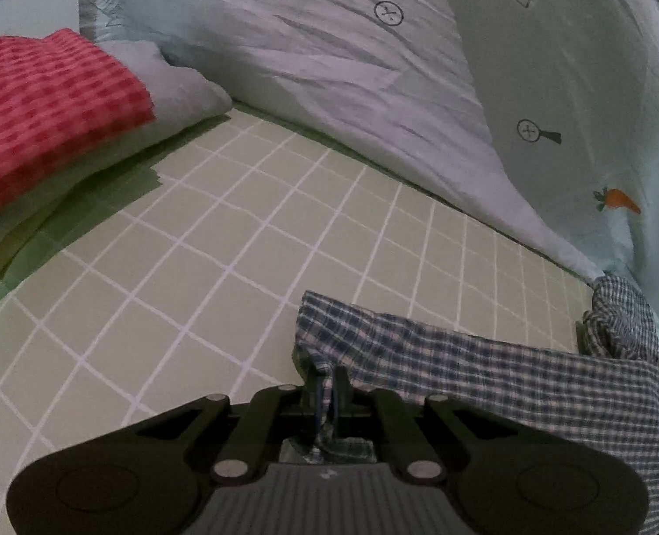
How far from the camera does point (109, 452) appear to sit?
5.3 centimetres

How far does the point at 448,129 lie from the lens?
0.949 feet

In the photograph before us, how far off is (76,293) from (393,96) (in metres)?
0.307

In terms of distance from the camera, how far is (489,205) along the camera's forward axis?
0.324m

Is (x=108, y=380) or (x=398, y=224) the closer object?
(x=108, y=380)

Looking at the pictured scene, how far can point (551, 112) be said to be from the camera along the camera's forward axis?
0.769 ft

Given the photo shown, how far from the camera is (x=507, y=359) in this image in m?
0.234

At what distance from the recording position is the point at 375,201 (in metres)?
0.321

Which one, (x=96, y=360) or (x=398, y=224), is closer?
(x=96, y=360)

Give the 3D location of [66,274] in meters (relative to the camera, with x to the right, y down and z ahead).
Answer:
(-0.191, 0.002, 0.185)

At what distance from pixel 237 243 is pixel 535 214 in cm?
31.0

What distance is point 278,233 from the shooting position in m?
0.266

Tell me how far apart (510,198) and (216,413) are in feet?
1.144

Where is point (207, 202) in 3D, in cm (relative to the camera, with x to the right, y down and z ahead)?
(-10.2, -5.6, 26.3)

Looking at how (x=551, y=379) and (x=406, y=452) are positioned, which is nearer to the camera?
(x=406, y=452)

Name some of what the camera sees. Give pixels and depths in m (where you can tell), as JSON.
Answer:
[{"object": "small orange carrot", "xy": [621, 200]}, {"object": "blue-and-white checked cotton garment", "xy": [481, 372], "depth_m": 0.226}, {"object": "white grid", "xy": [240, 241], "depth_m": 0.250}, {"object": "folded red-and-pink checked cloth", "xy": [51, 114]}]

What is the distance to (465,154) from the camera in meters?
0.301

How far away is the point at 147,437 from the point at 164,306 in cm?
15.0
